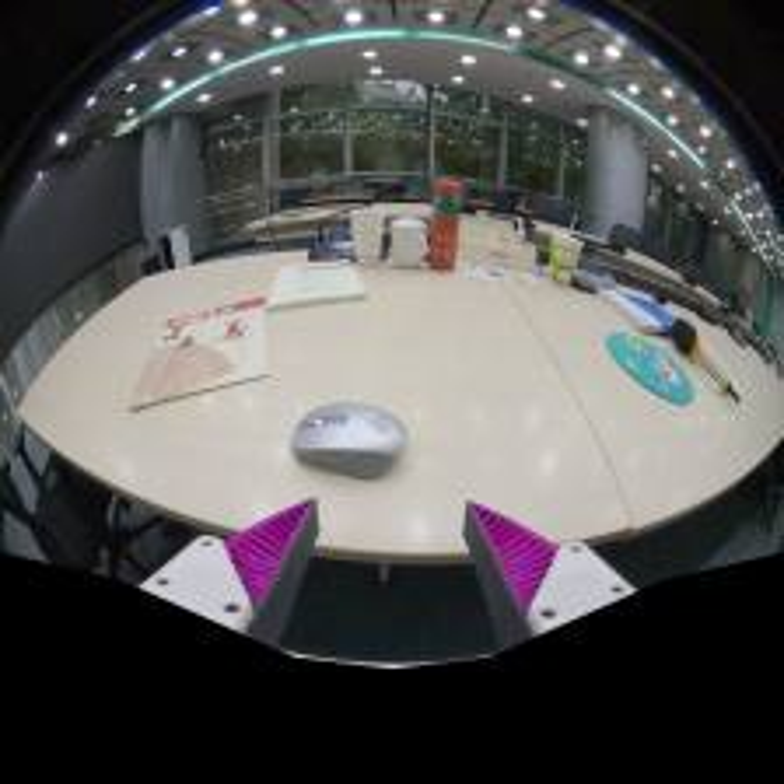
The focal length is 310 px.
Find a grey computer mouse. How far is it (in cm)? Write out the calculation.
Position in the image: (348, 435)
Endpoints: (340, 470), (360, 403)
Apparent span = sqrt((360 - 340)**2 + (470 - 403)**2) = 70 px
Actual span ~ 5.9 cm
Depth = focal length * actual span / apparent span = 310 * 5.9 / 70 = 26.1 cm
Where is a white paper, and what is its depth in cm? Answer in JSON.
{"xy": [316, 285], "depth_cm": 56.9}
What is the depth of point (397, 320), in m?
0.471
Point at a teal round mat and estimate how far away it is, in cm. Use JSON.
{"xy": [652, 365], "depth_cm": 40.2}
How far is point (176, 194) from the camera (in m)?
2.886
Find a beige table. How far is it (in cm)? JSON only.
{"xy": [456, 369], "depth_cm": 36.9}
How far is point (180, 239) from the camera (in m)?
3.027
